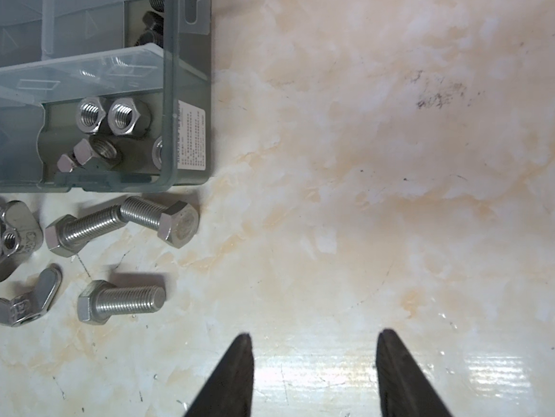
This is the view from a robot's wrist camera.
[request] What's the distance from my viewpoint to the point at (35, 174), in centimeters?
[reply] 26.6
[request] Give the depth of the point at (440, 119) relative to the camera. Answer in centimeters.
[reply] 16.7
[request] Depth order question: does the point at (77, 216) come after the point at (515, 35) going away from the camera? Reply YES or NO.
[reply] YES
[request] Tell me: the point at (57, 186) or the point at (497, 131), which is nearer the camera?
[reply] point at (497, 131)
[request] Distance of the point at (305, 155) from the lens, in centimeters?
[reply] 19.7
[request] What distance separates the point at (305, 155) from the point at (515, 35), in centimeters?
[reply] 13.2
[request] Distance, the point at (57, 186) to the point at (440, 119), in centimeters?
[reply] 22.3
